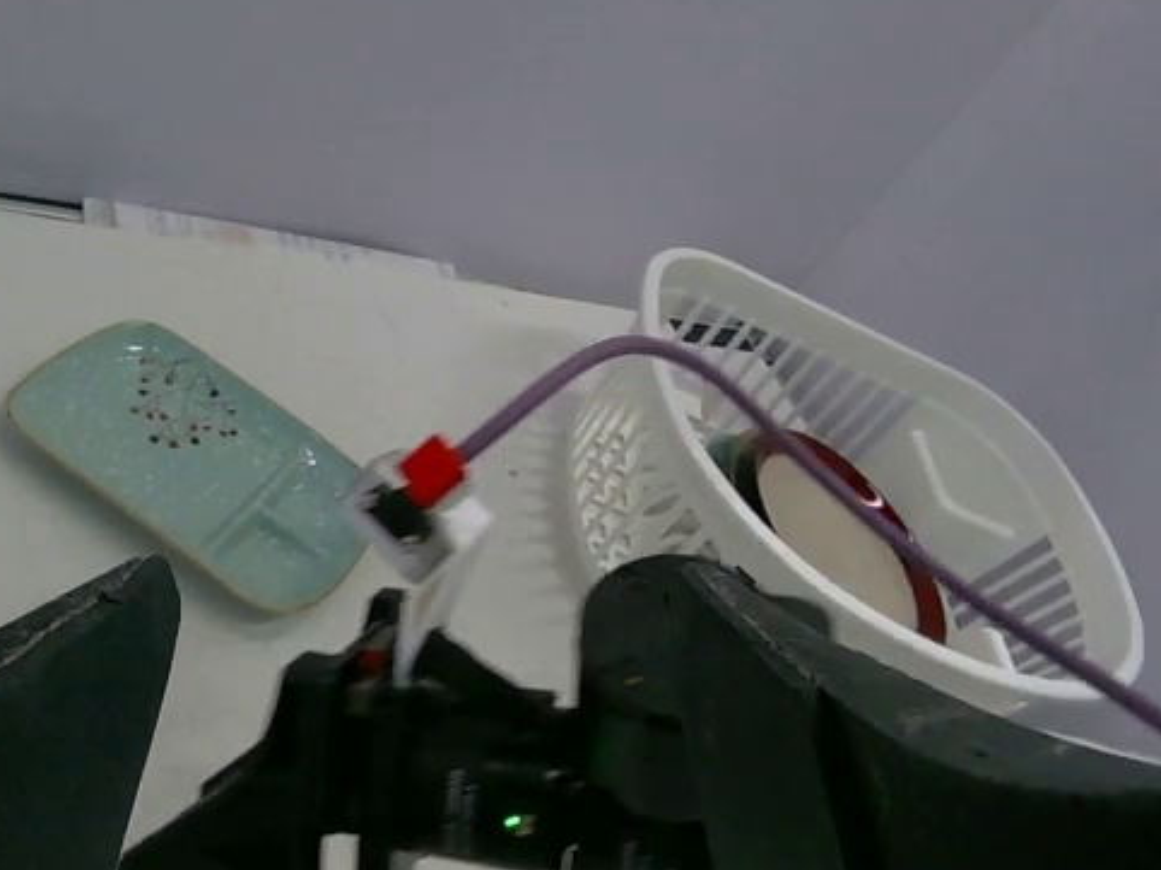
Prompt: The teal plate at 136,408 — how long is it? In centimeters, please. Tell me briefly.
Response: Roughly 21.8 cm at its longest.

